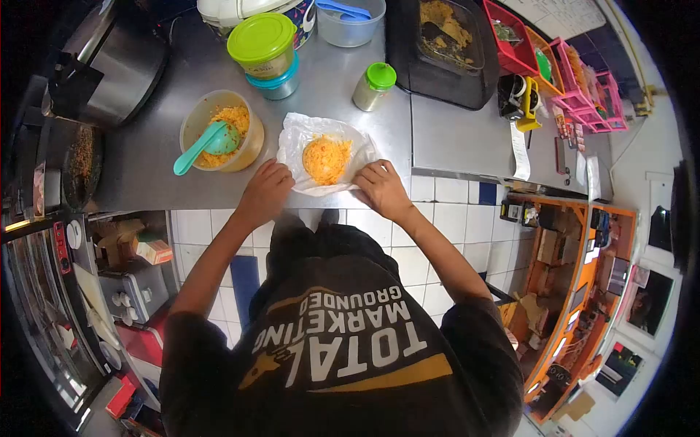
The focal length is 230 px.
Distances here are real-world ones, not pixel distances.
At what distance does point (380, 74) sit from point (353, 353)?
1.461ft

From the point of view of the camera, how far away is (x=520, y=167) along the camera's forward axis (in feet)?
1.79

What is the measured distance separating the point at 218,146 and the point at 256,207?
0.17 m

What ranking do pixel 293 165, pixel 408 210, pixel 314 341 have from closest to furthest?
pixel 314 341
pixel 408 210
pixel 293 165

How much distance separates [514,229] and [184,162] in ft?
6.58

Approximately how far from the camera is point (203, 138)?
1.170 feet

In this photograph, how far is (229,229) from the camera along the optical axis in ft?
1.26

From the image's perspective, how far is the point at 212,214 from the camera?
120.4cm

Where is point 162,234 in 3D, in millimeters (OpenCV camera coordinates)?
(-1071, 100, 1004)

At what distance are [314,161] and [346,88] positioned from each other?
0.27 m

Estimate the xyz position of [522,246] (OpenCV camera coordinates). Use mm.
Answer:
(1411, 226, 1361)

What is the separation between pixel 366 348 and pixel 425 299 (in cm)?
137.9

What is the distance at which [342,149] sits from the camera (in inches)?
19.70

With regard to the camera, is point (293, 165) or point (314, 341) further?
point (293, 165)

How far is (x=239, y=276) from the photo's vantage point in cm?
125.5

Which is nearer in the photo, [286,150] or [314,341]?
[314,341]

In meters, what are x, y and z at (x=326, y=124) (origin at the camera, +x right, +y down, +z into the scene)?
(-0.041, -0.211, 0.477)

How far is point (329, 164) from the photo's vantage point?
474mm

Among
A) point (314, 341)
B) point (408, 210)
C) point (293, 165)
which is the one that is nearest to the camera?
point (314, 341)

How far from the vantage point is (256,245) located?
124.6 centimetres

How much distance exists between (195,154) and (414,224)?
1.480 ft

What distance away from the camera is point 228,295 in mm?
1247
